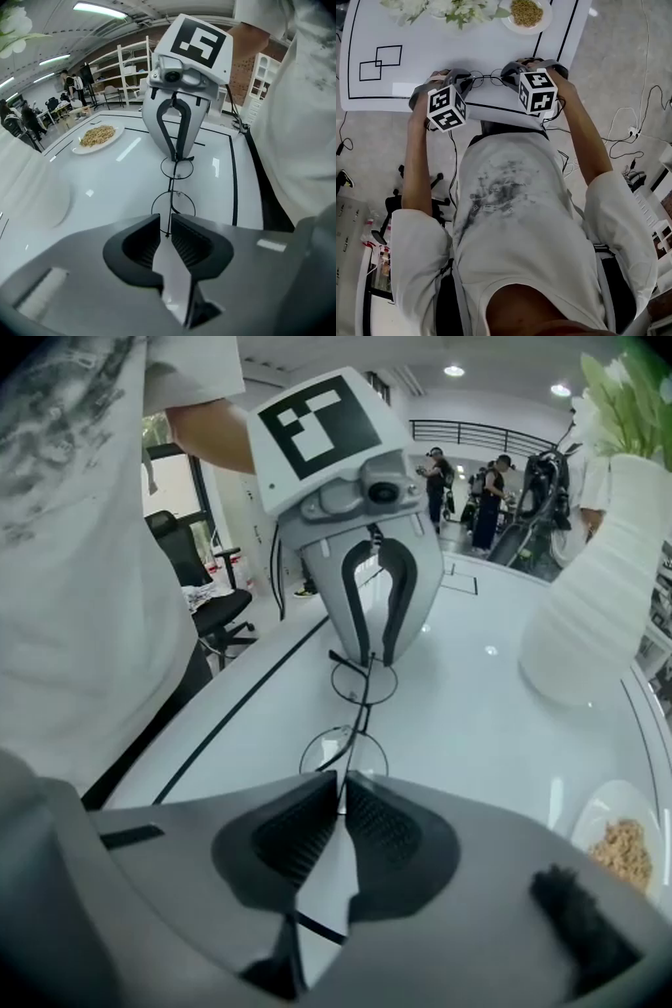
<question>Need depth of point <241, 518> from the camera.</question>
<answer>The range from the camera to point <241, 518> is 153.8 centimetres.</answer>
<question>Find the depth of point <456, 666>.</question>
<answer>The distance between the camera and point <456, 666> comes out to 17.3 centimetres.</answer>
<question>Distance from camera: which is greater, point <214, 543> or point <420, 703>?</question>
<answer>Between point <214, 543> and point <420, 703>, the greater distance from the camera belongs to point <214, 543>.</answer>
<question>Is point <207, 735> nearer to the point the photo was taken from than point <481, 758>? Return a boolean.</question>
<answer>False</answer>
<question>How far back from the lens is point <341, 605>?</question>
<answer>In camera coordinates, point <341, 605> has a depth of 13.8 centimetres.</answer>
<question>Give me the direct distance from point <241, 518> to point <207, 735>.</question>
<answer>As the crow flies, point <241, 518> to point <207, 735> is 224.2 centimetres.</answer>
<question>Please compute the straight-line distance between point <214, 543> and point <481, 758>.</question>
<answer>Measured in 3D, the distance from point <214, 543> to point <481, 758> is 262.1 centimetres.</answer>
